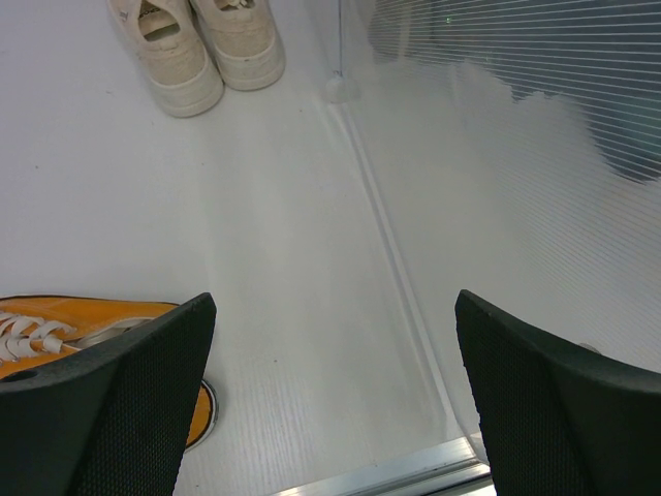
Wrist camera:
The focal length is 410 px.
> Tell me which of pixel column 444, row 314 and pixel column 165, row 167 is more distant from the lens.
pixel column 165, row 167
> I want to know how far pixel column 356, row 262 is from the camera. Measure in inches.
16.4
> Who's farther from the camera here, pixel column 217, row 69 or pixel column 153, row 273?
pixel column 217, row 69
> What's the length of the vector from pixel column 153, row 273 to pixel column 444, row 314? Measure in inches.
11.7
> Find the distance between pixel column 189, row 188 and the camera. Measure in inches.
17.6
